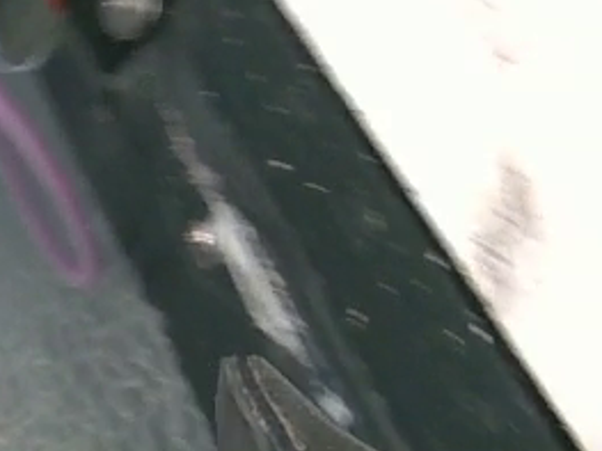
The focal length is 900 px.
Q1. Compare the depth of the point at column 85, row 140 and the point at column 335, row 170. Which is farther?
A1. the point at column 85, row 140

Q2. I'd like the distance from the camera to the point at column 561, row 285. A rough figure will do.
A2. 10in

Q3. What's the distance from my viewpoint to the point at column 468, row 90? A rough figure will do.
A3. 10in

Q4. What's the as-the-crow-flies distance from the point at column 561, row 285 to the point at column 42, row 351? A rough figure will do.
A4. 10in

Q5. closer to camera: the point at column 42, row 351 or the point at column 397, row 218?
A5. the point at column 397, row 218

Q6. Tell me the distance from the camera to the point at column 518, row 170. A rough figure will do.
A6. 10in

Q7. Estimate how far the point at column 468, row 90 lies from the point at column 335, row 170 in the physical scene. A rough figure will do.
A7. 2in

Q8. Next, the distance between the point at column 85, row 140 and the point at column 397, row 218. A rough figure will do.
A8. 7in

